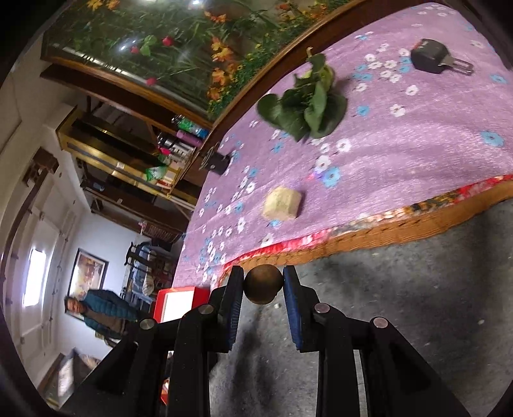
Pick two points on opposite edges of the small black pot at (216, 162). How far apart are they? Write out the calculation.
True span ≈ 5.3 cm
Edge pixels: (211, 171), (220, 153)
Apparent span = sqrt((220 - 211)^2 + (171 - 153)^2) = 20 px
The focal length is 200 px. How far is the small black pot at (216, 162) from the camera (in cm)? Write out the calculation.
Depth = focal length * true span / apparent span = 200 * 5.3 / 20 = 53.0 cm
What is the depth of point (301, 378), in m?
0.124
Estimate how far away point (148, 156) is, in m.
1.967
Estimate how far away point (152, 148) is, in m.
1.974
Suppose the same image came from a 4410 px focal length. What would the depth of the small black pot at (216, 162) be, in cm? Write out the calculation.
Depth = focal length * true span / apparent span = 4410 * 5.3 / 20 = 1168.7 cm
